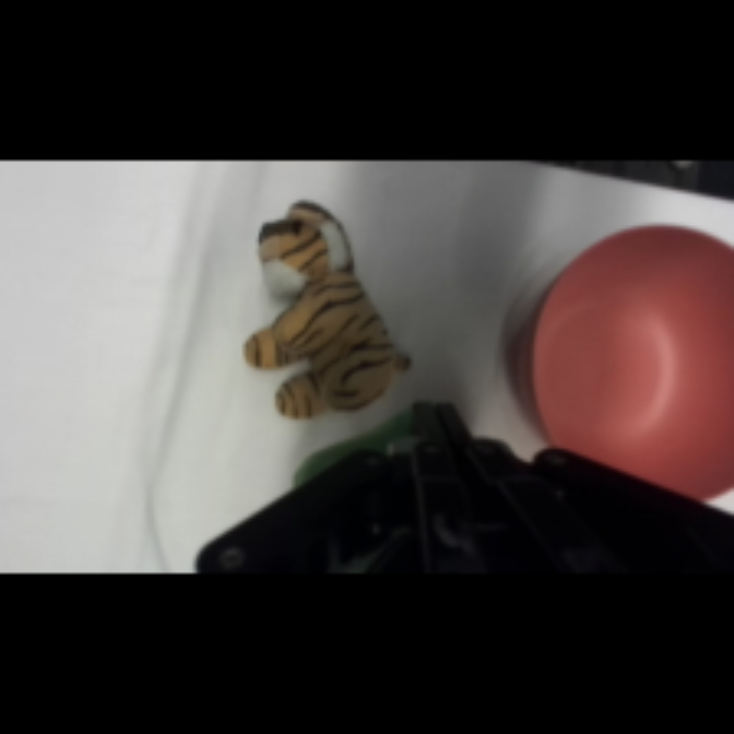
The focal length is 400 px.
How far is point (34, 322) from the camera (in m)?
0.281
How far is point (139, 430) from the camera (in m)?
0.285
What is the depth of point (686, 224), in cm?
31.6
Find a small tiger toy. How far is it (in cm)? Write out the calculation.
Position in the image: (322, 319)
Edges: (262, 230), (353, 412)
Span in the image = sqrt((353 - 262)**2 + (412 - 230)**2) = 203 px
True span ~ 12.7 cm
Depth = focal length * true span / span in the image = 400 * 12.7 / 203 = 25.0 cm
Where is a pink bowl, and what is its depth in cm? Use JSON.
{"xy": [630, 365], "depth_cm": 31.1}
